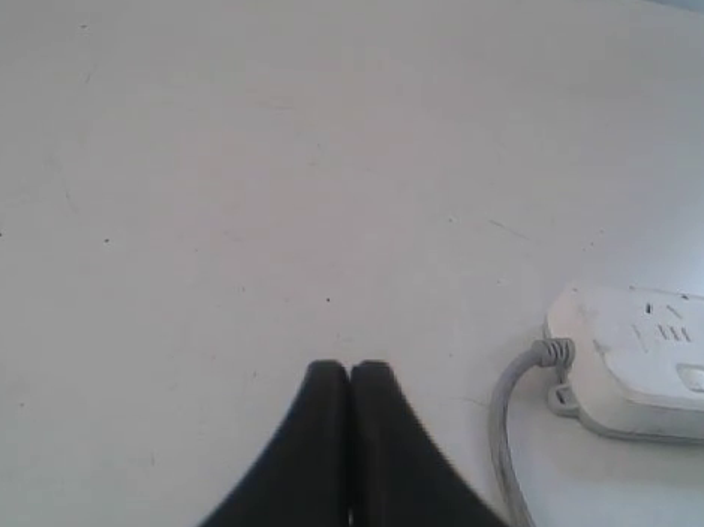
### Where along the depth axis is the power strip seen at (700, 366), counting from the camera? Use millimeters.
328 mm.

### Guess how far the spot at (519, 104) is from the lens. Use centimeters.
54.0 cm.

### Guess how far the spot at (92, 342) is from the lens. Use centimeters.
27.9 cm.

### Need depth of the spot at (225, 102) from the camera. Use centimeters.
42.3 cm.

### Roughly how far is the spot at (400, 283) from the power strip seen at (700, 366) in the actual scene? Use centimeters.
13.4 cm.

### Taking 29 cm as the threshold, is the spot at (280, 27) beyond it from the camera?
Yes.

